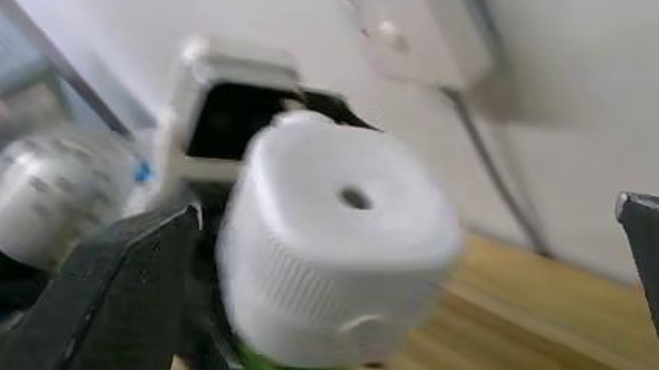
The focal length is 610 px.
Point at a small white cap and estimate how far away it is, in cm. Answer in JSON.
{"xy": [339, 244], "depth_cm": 11.3}
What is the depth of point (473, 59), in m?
0.299
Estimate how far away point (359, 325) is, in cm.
11.8
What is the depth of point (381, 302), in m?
0.117
